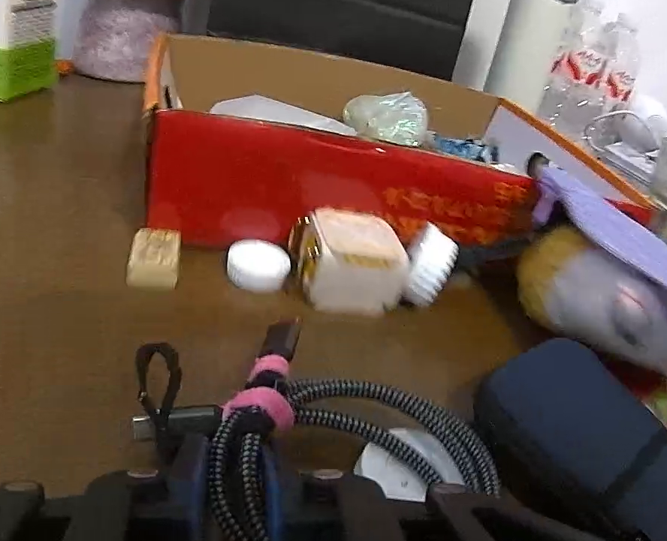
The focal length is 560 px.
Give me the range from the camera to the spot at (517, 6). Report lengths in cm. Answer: Approx. 50.5 centimeters.
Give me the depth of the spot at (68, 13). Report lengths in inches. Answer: Approx. 20.2 inches.
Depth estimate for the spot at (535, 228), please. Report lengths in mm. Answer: Approx. 290 millimeters.
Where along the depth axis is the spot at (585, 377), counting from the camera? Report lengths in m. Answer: Approx. 0.207 meters.
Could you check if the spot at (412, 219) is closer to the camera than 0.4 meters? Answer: Yep.
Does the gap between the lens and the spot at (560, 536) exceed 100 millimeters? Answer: Nope.
